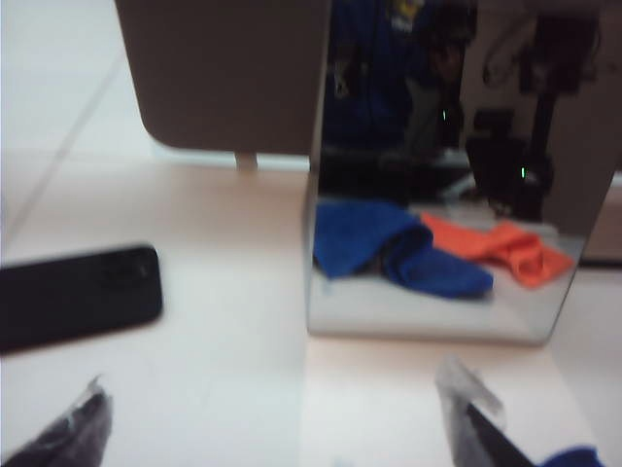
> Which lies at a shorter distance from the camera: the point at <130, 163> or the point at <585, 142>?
point at <585, 142>
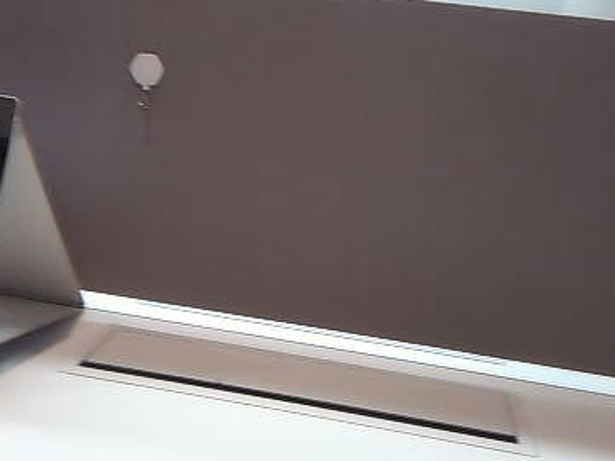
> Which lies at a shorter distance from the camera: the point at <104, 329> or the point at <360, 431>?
point at <360, 431>
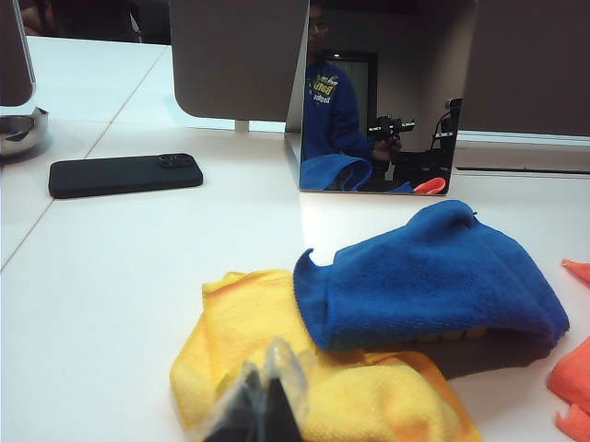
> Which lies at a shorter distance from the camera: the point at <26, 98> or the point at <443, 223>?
point at <443, 223>
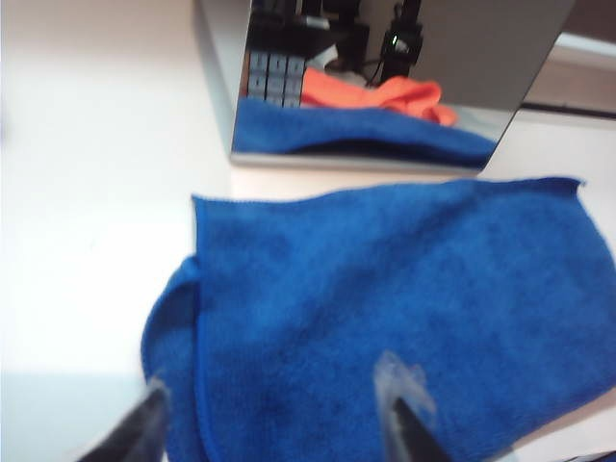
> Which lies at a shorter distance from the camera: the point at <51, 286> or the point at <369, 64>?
point at <51, 286>
